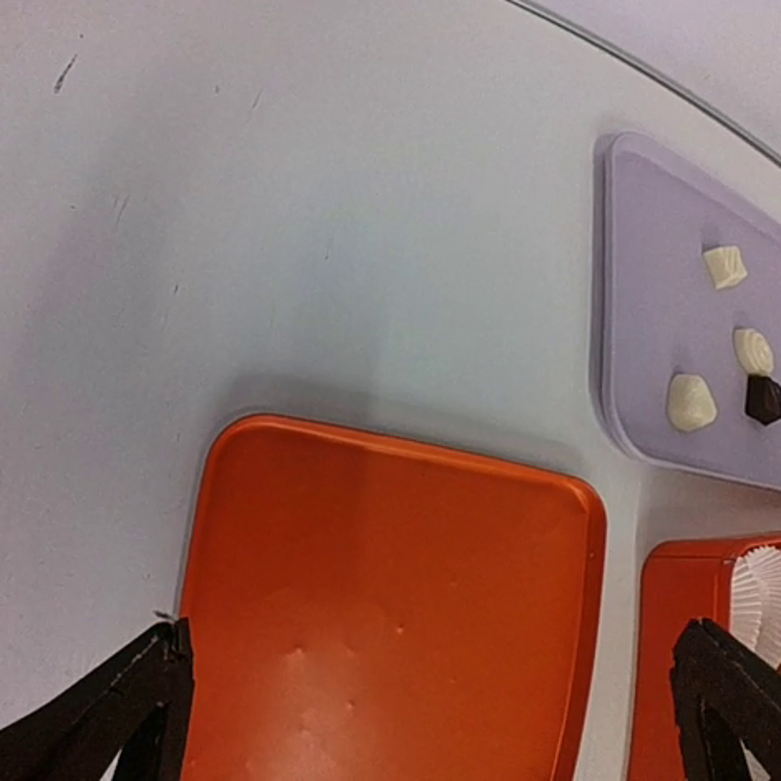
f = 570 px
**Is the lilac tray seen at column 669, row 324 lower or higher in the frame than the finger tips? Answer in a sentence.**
In the frame, the lilac tray seen at column 669, row 324 appears higher than the finger tips.

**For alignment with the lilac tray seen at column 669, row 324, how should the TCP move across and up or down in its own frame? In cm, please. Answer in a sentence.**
It's 14.2 centimetres right and 2.2 centimetres down in the gripper's frame.

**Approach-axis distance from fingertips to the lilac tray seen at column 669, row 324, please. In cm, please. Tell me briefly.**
24.2 centimetres from the fingertips.

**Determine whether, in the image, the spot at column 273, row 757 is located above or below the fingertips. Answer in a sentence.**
In the image, the spot at column 273, row 757 is below the fingertips.

